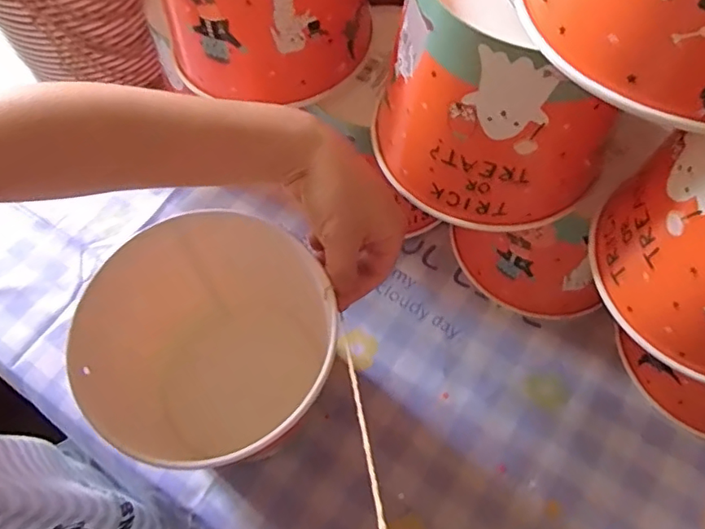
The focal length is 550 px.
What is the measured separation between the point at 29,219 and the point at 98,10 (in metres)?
0.206

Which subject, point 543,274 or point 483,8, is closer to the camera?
point 483,8

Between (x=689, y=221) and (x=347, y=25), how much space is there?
25.2 cm

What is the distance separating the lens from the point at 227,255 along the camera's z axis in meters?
0.400

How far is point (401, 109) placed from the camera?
0.332 m

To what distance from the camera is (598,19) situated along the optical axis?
0.217 metres

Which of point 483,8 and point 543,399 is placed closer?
point 483,8

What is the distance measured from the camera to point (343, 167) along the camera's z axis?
0.331 meters

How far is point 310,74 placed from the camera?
1.285 feet

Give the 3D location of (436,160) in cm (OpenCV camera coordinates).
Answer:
(5.0, -6.1, 32.8)

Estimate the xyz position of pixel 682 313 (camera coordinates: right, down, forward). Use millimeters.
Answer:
(173, 26, 291)

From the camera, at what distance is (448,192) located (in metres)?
0.345

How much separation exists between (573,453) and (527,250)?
6.36 inches

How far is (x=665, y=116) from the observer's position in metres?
0.226

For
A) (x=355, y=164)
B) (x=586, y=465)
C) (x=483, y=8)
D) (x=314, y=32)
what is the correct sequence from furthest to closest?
(x=586, y=465) → (x=314, y=32) → (x=355, y=164) → (x=483, y=8)

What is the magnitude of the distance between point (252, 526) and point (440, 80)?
1.110 ft

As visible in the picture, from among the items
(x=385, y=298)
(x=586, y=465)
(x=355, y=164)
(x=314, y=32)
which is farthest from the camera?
(x=385, y=298)

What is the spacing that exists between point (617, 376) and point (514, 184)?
22.5cm

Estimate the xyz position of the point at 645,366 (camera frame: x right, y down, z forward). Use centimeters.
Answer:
(23.2, 8.1, 43.8)

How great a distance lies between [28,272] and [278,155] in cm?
32.0

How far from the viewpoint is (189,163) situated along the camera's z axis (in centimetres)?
32.3

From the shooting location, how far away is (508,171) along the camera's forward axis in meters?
0.314

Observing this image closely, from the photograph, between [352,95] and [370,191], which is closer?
[370,191]
